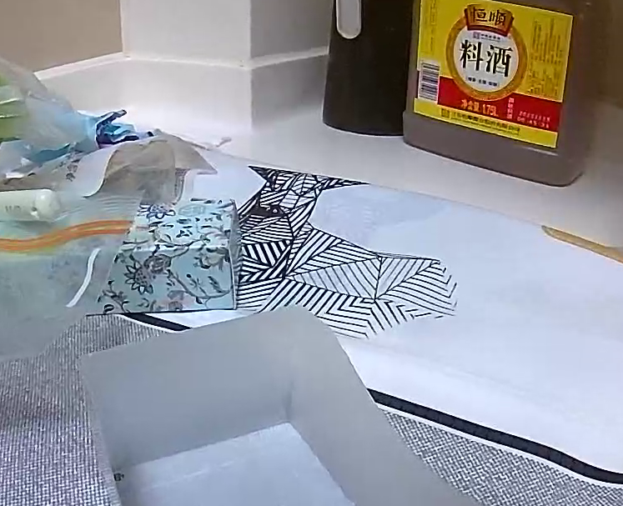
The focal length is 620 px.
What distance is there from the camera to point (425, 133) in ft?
1.557

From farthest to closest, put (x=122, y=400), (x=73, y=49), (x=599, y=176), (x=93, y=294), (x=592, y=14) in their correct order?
1. (x=73, y=49)
2. (x=599, y=176)
3. (x=592, y=14)
4. (x=93, y=294)
5. (x=122, y=400)

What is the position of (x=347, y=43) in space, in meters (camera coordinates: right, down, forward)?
(0.030, -0.171, 0.487)

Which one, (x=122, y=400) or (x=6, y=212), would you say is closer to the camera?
(x=122, y=400)

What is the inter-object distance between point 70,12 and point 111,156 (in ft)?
1.074

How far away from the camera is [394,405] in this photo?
0.173 metres

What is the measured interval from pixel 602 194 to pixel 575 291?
0.227m

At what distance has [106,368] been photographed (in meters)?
0.141

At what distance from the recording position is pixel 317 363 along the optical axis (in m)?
0.153

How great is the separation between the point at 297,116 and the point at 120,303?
0.360 metres

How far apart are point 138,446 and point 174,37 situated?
1.494 feet

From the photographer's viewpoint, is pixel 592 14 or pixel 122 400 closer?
pixel 122 400

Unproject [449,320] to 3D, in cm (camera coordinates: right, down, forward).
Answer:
(4.9, 2.3, 21.9)

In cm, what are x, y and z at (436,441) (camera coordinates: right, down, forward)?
(3.4, 5.0, 15.9)

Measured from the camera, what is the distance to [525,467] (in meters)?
0.154

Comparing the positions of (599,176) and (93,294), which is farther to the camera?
(599,176)

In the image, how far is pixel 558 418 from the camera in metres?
0.170

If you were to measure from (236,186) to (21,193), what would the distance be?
12.5cm

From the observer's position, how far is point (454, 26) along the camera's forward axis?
0.426 m

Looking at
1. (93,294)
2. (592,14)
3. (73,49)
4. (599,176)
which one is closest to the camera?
(93,294)

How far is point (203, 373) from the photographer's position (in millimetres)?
150

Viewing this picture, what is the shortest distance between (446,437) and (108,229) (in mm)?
146

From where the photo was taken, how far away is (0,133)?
0.255 meters
